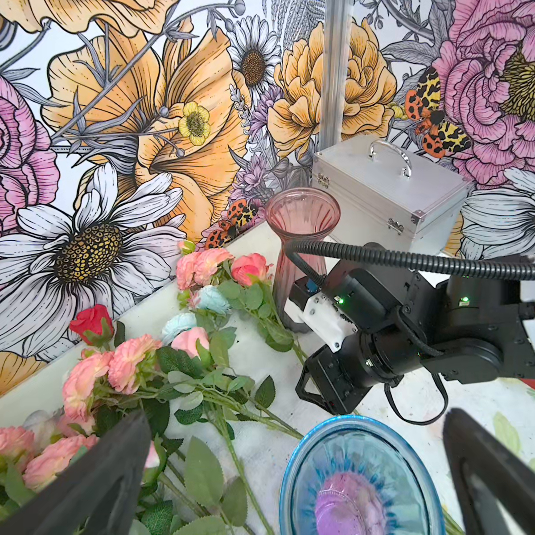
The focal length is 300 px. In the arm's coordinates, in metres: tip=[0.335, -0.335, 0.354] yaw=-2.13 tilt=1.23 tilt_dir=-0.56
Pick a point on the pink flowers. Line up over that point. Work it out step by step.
Pink flowers: at (122, 360)
Spot straight below the gripper: (300, 499)
Gap right in the picture ≈ -0.228 m
Gap up in the picture ≈ 0.151 m
Picture right, in the arm's axes = (cos(yaw), sin(yaw)) = (cos(-2.13), sin(-2.13)) = (-0.531, -0.848)
Picture up, in the arm's axes = (-sin(yaw), cos(yaw)) = (0.848, -0.531)
Move = gap right × picture right + gap up × picture up = -0.228 × (-0.531, -0.848) + 0.151 × (0.848, -0.531) = (0.249, 0.113) m
Goal = tip + move = (0.335, -0.335) + (0.249, 0.113) = (0.584, -0.222) m
Length of the move = √(0.249² + 0.113²) = 0.273 m
Already lined up (within 0.02 m)? 0.273 ≥ 0.02, so no
